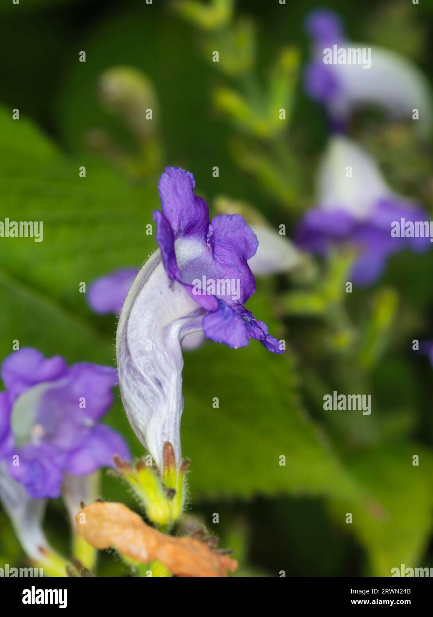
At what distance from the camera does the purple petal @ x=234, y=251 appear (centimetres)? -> It's roughly 13.9 centimeters from the lens.
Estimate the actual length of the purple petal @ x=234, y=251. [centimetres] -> That's around 1.1 centimeters.
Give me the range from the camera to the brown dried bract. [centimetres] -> About 12.5 centimeters.
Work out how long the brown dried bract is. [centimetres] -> Best guess, 1.8 centimeters.
